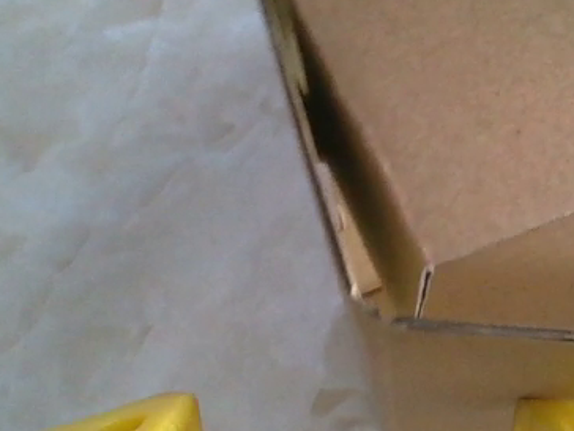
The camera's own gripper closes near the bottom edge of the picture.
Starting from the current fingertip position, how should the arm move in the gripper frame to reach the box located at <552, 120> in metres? 0.024 m right, 0.048 m up and 0.003 m forward, relative to the hand.
